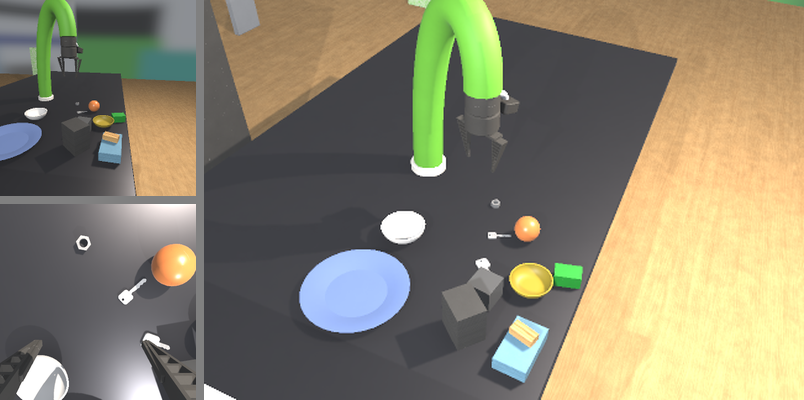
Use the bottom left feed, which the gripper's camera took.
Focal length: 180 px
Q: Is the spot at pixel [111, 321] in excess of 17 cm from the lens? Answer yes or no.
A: yes
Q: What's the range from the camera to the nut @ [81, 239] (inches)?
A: 10.1
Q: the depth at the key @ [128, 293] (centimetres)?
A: 28.5
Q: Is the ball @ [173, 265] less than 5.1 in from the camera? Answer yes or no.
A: no
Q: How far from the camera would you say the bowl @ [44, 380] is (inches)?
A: 12.7
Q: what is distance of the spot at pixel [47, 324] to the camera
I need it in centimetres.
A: 30.0
